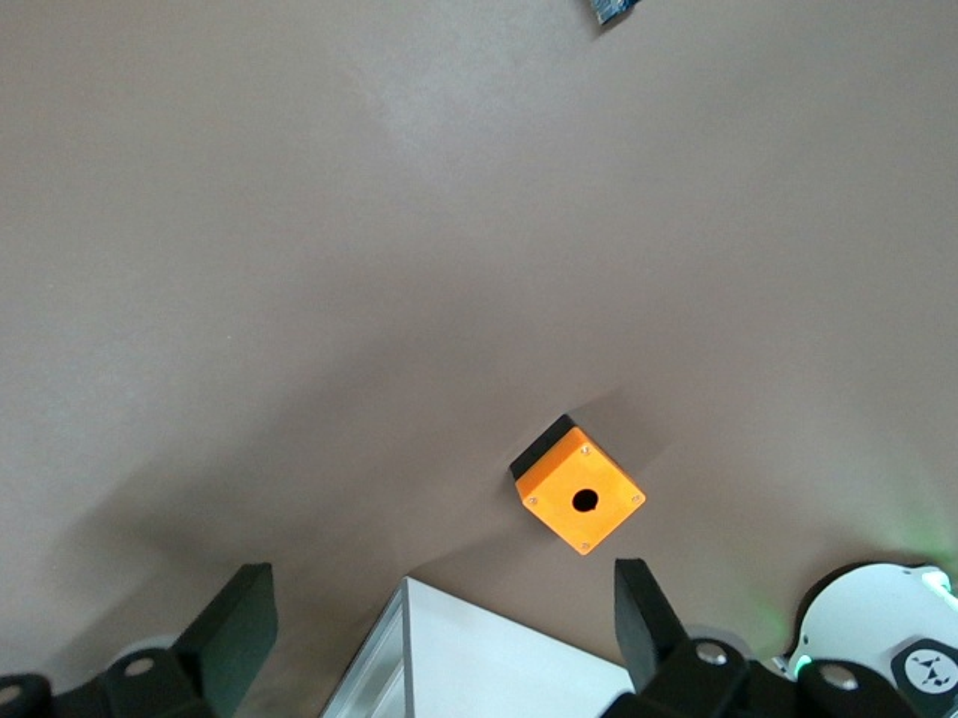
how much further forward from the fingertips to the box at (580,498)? around 303 mm
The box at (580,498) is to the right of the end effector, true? yes
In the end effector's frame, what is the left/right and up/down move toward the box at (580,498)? right 94 mm; down 89 mm
